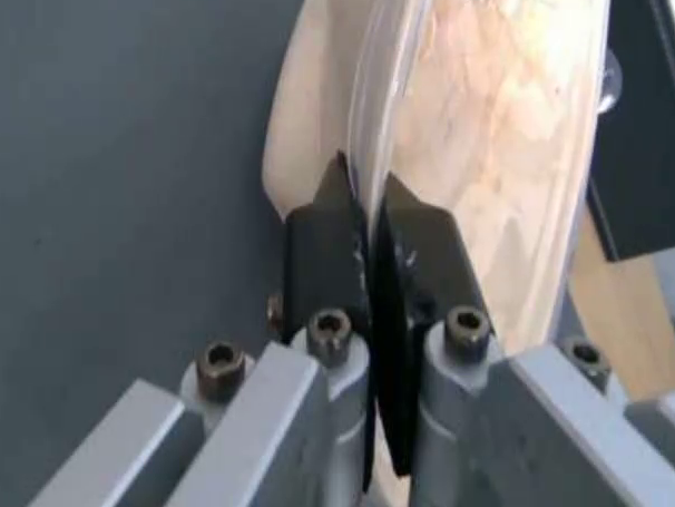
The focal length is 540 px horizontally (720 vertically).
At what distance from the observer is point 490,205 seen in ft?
0.64

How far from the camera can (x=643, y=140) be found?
16.94 inches

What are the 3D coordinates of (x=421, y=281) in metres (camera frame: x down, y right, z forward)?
(0.004, 0.017, 0.110)

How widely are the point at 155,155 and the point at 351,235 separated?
2.63 inches

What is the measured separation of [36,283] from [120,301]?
0.069 feet

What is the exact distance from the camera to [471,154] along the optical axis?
0.19m

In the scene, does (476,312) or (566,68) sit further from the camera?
(566,68)

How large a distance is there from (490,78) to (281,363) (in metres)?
0.14

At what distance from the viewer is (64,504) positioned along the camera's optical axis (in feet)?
0.22

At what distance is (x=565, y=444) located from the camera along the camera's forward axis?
0.248 feet

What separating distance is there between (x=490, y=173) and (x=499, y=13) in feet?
0.14

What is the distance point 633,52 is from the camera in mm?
406

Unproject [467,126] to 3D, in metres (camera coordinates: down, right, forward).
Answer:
(-0.034, 0.045, 0.190)

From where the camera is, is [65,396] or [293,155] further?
[293,155]

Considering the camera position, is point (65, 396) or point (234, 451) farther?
point (65, 396)

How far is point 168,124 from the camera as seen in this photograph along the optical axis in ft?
0.51

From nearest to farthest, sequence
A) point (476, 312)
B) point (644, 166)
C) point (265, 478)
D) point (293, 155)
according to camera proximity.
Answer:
point (265, 478) < point (476, 312) < point (293, 155) < point (644, 166)

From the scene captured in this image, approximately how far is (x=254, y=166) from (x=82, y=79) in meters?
0.06

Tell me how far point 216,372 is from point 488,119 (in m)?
0.14

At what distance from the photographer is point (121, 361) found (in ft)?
0.44

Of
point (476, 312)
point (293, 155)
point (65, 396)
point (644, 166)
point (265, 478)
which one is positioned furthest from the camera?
point (644, 166)

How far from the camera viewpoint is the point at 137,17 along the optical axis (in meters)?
0.15

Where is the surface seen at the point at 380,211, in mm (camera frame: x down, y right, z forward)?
(-8, 10, 133)
